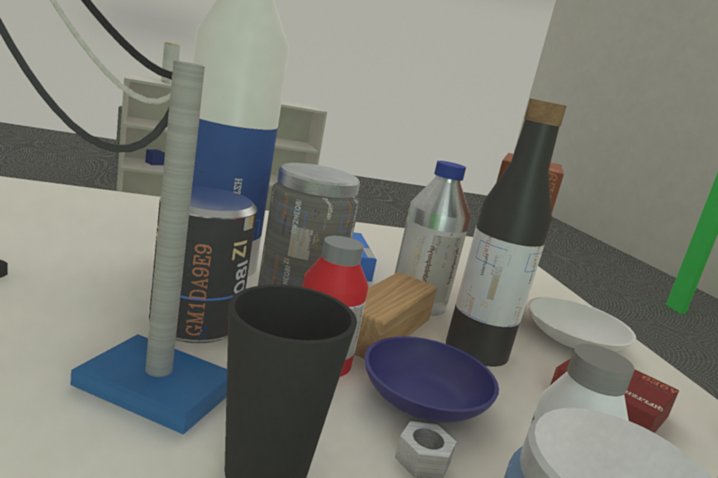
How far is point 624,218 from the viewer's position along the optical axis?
425.9cm

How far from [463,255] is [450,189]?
272 millimetres

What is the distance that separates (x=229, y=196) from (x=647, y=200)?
425.8 cm

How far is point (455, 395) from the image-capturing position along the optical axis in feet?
1.416

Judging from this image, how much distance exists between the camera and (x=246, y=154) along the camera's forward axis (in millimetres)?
527

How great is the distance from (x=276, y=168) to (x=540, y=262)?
1.981m

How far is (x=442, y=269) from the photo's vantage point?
56.2cm

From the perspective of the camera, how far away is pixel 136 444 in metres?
0.321

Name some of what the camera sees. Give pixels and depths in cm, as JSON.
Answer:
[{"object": "cup", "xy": [281, 377], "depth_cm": 26.7}, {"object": "nut", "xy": [421, 456], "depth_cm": 33.6}]

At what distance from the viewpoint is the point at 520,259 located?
46.6 cm

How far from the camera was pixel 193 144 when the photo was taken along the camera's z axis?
0.322m

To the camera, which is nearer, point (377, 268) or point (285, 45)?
point (285, 45)

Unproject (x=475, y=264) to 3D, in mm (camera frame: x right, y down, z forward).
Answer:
(101, 22, 485)

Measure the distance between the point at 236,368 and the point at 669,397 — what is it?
1.176ft

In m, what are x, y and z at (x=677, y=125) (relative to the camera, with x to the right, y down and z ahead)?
(2.225, -0.790, 3.889)

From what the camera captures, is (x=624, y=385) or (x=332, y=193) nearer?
(x=624, y=385)

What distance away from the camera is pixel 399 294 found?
1.685 ft

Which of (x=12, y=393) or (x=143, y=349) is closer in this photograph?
(x=12, y=393)
